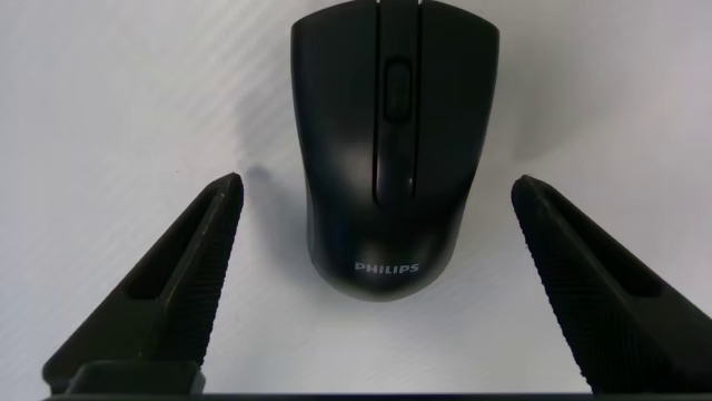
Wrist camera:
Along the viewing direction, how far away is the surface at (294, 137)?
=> 13.2cm from the camera.
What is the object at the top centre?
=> It is a black Philips computer mouse.
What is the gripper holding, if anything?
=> The gripper isn't holding anything; its fingers are open.
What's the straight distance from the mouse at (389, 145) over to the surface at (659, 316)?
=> 6.9cm
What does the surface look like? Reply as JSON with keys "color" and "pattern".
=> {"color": "white", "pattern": "mostly plain"}
